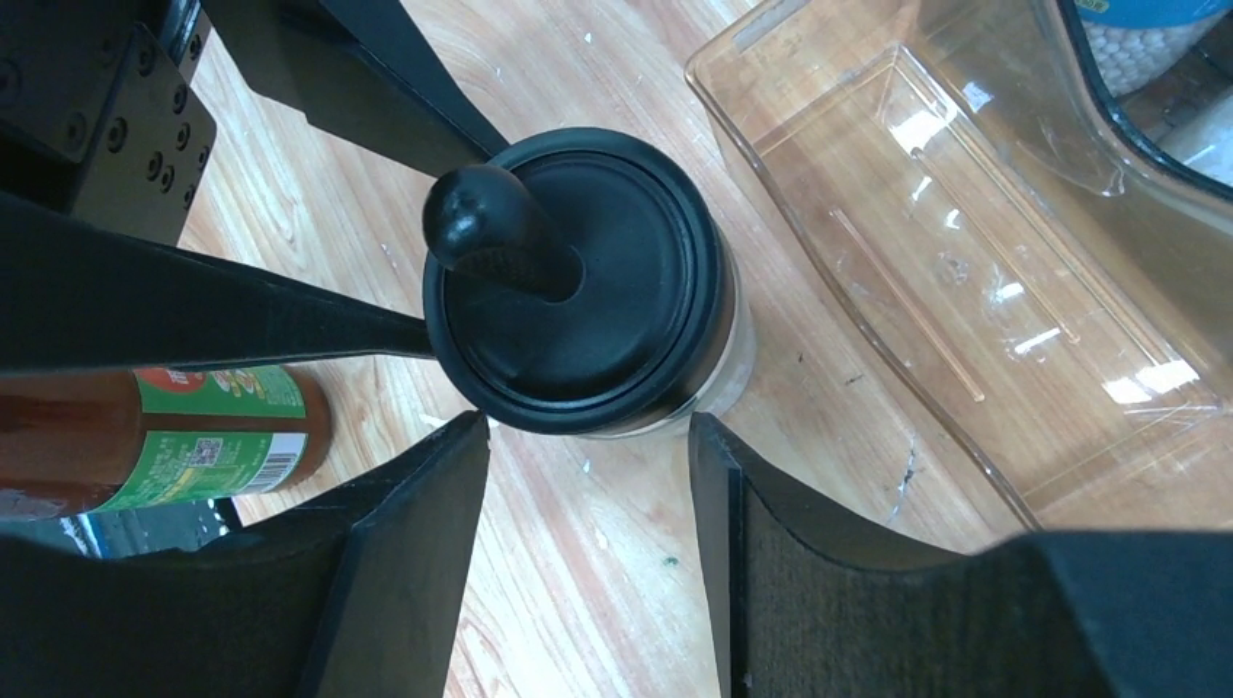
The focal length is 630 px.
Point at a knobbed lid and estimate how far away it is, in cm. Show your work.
Position in the image: (579, 355)
Edge pixels: (578, 130), (578, 432)
Size in pixels = 432 − 130 = 302 px
Physical size ≈ 5.6 cm
Distance from the camera = focal length × physical size ÷ size in pixels = 630 × 5.6 ÷ 302 = 11.7 cm
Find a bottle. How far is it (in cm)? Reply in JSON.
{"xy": [121, 439], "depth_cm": 17.5}
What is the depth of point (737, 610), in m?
0.09
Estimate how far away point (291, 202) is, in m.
0.28
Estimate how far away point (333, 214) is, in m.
0.27
